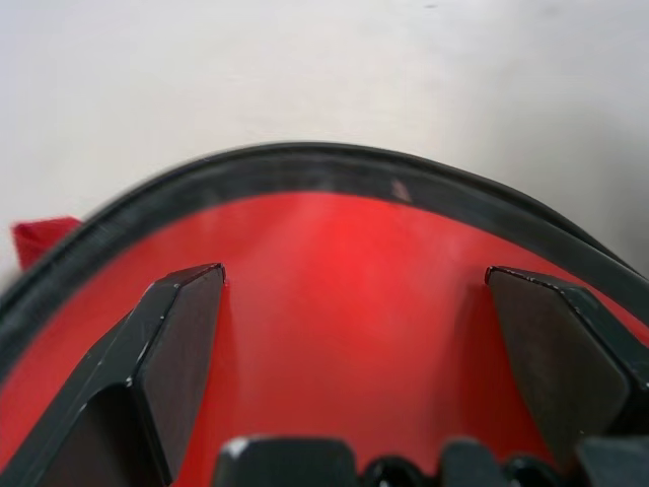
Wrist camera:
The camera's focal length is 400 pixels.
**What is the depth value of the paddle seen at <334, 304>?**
107 millimetres

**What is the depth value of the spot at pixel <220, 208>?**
121 millimetres

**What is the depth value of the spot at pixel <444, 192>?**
119 millimetres

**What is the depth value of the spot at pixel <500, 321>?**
98 millimetres

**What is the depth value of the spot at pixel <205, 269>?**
99 millimetres

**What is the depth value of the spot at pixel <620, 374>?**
61 millimetres

